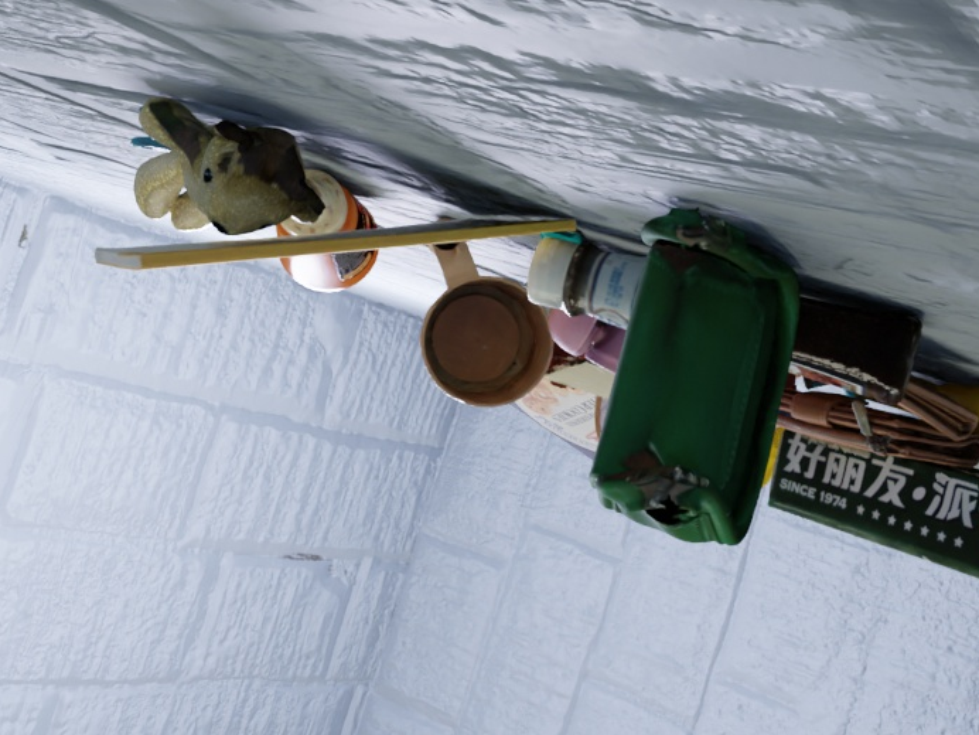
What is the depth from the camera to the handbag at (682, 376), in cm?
54.4
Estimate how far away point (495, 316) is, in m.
0.826
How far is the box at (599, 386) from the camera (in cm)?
89.6
